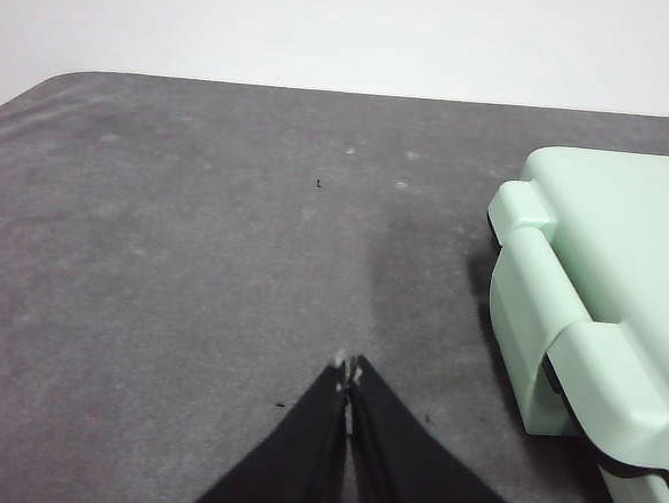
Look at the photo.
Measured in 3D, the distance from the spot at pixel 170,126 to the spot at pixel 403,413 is 20 inches.
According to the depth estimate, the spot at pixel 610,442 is 7 inches from the camera.
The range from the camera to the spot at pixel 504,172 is 20 inches.
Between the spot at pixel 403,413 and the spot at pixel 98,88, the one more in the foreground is the spot at pixel 403,413.
